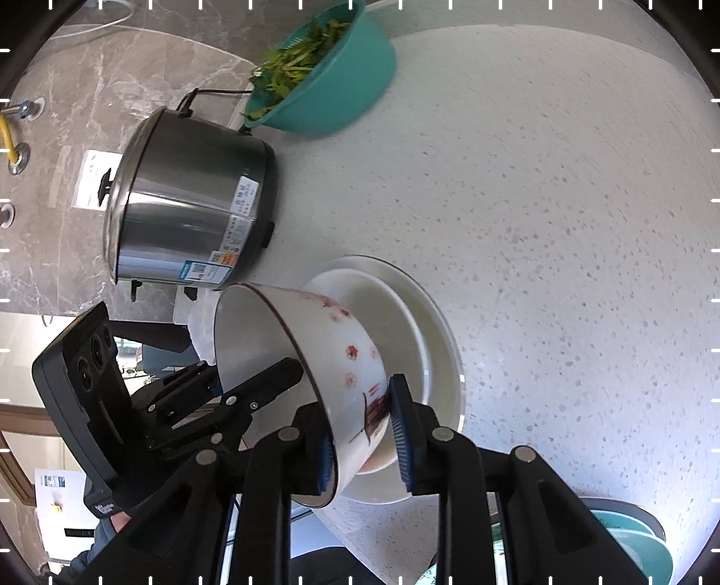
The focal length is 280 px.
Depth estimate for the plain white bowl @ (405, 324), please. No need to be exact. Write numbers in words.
One hundred thirty-eight millimetres
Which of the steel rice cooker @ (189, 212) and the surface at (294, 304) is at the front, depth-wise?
The surface at (294, 304)
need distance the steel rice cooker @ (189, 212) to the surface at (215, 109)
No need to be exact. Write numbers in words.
Two hundred ninety-nine millimetres
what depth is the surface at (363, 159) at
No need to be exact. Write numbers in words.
Two hundred twenty-four millimetres
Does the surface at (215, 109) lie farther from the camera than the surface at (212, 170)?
Yes
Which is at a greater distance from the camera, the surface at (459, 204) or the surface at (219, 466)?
The surface at (459, 204)
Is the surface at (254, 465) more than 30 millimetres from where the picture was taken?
Yes
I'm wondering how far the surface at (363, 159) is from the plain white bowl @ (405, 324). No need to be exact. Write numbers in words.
One hundred seventy-one millimetres
